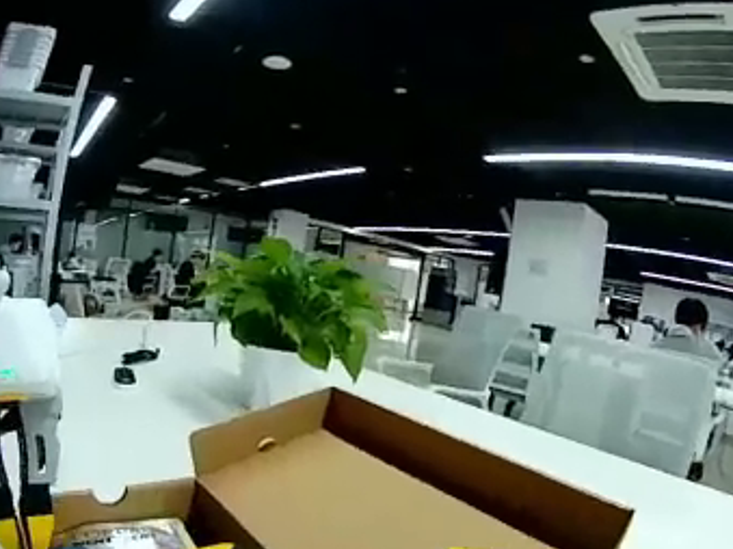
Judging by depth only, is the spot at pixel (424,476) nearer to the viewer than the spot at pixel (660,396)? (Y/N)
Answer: Y.
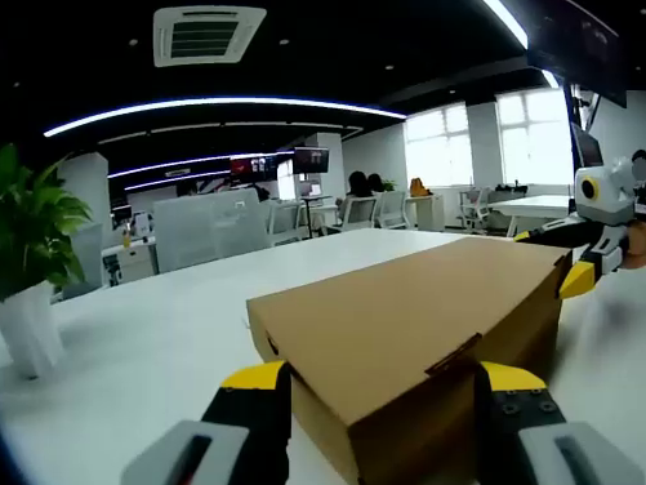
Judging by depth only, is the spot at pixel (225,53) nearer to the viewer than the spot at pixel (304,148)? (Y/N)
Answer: Y.
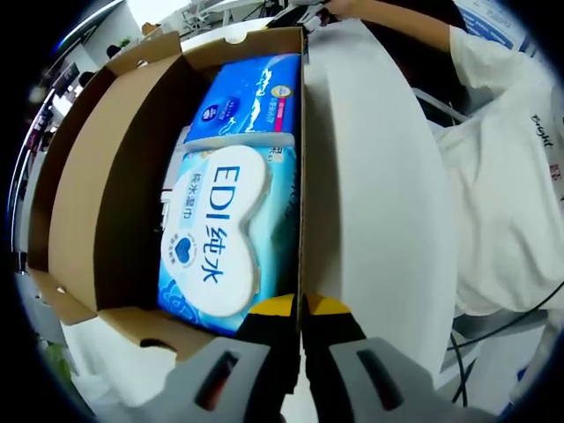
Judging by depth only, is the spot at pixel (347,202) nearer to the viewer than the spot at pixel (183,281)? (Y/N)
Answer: N.
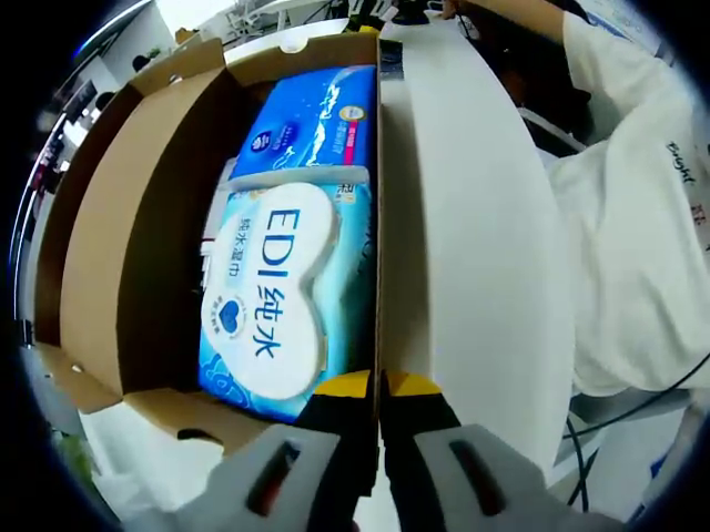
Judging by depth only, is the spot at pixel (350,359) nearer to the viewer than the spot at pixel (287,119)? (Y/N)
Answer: Y.
